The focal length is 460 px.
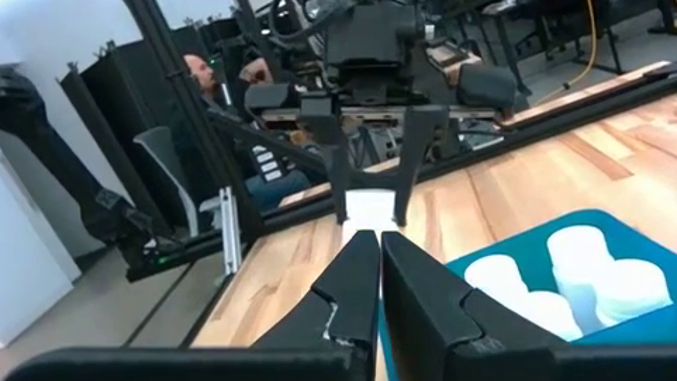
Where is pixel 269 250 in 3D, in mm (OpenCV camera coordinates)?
(-110, 96, 737)

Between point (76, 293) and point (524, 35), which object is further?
point (76, 293)

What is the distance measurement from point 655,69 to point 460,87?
0.61 metres

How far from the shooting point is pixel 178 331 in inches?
101.50

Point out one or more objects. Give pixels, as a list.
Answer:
- seated person (213, 89)

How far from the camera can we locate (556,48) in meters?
3.76

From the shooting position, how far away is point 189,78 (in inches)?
29.00

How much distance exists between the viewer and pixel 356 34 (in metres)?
0.27

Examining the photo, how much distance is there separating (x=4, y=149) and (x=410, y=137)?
4.59 m

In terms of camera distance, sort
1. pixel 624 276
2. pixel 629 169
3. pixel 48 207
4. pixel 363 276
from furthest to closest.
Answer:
pixel 48 207 > pixel 629 169 > pixel 624 276 > pixel 363 276

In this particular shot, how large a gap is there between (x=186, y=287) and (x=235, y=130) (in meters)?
2.66

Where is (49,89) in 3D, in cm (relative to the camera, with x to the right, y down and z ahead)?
(-249.6, -87.8, 393.7)

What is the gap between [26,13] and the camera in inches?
148.56

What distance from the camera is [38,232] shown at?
3849 millimetres

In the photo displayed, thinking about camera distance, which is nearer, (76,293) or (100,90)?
(100,90)

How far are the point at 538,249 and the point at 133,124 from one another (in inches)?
149.96

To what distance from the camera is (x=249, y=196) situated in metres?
0.80

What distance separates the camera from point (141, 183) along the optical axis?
3787mm
